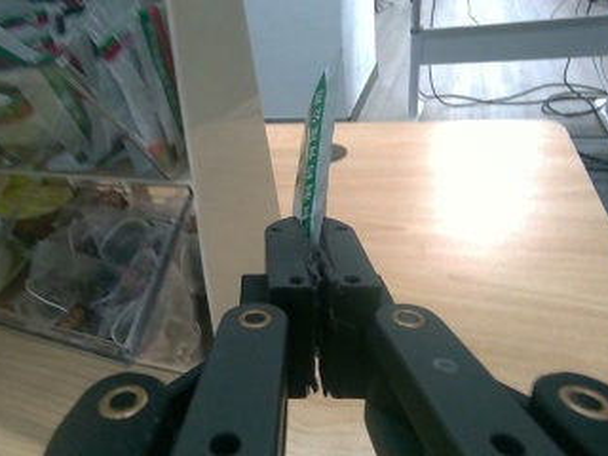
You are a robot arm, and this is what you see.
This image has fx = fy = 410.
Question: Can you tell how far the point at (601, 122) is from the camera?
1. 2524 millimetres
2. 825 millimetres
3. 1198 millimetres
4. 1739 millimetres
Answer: 4

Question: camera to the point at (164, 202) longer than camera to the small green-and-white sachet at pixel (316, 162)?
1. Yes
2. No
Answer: 1

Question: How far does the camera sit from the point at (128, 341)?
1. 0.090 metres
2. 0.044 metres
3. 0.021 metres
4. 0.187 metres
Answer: 4

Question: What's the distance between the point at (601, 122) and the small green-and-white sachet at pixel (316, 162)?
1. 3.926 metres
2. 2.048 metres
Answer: 2

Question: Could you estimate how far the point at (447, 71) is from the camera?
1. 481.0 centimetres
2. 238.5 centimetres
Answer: 2

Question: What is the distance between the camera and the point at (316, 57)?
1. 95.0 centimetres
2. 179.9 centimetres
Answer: 2

